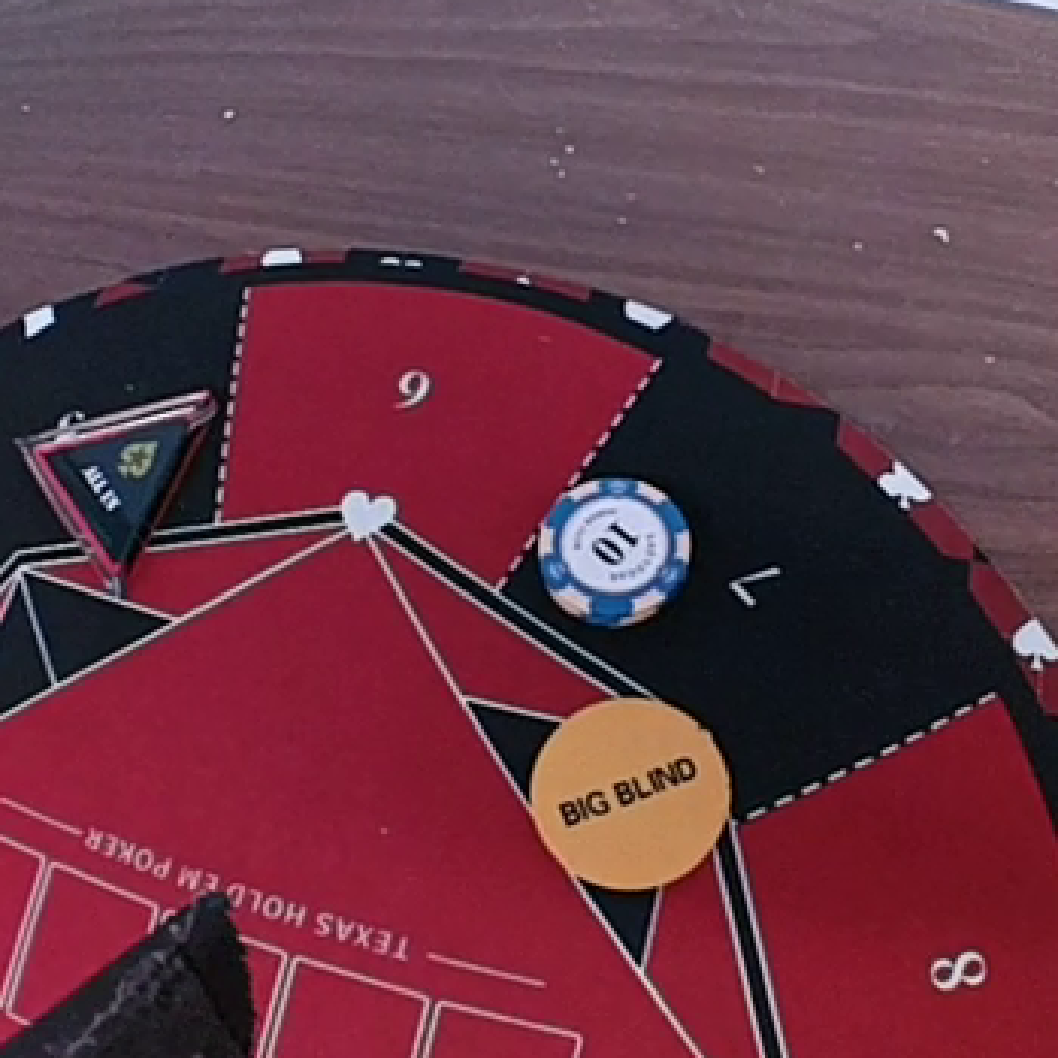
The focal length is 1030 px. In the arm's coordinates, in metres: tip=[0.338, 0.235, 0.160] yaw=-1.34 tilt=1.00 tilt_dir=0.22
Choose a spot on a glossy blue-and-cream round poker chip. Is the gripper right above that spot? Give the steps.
Glossy blue-and-cream round poker chip: pixel (615, 539)
Going straight down, the gripper lands at: (682, 1003)
Offset right in the picture ≈ -0.015 m
Offset up in the picture ≈ 0.119 m
Picture right, in the arm's axes = (cos(yaw), sin(yaw)) = (cos(-1.34), sin(-1.34)) = (0.229, -0.973)
Picture up, in the arm's axes = (-sin(yaw), cos(yaw)) = (0.973, 0.229)
Move = offset right × picture right + offset up × picture up = -0.015 × (0.229, -0.973) + 0.119 × (0.973, 0.229) = (0.112, 0.042) m
Target = tip + move = (0.338, 0.235) + (0.112, 0.042) = (0.450, 0.277) m
Length of the move = √(0.112² + 0.042²) = 0.120 m
Lined up (within 0.02 m)? 0.120 ≥ 0.02, so no
